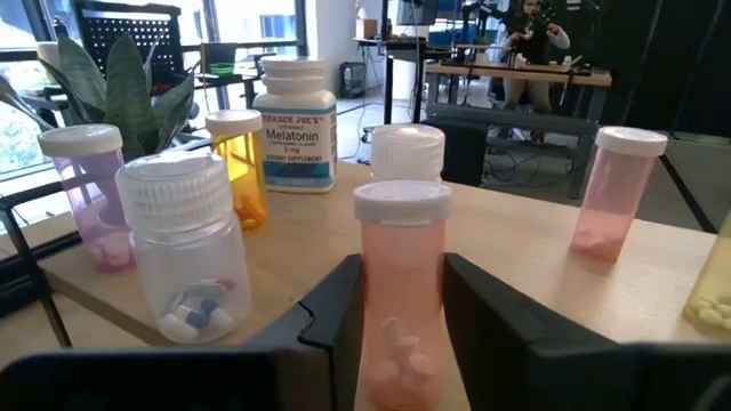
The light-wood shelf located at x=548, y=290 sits 15.2 centimetres from the camera.
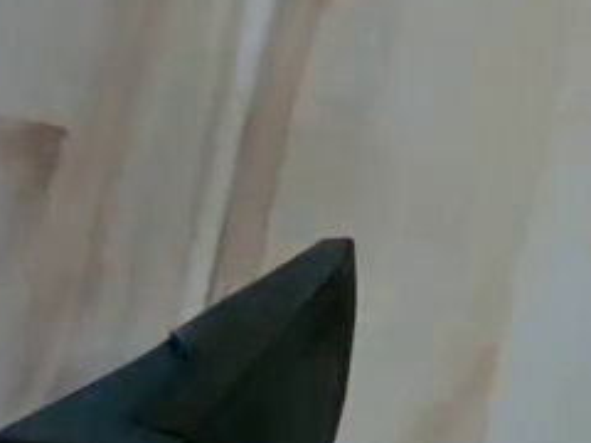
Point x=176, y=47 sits 22.8 centimetres from the camera.
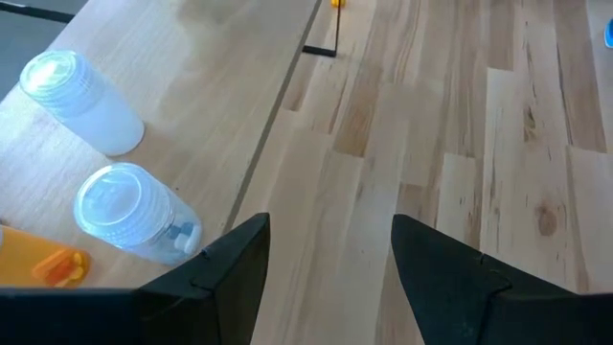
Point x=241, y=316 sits 7.3 centimetres from the camera.
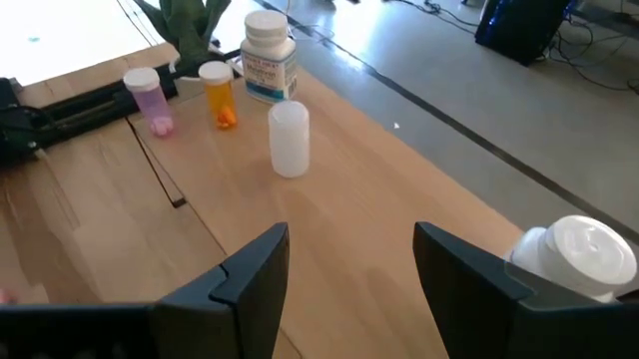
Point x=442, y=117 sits 188.2 centimetres from the camera.
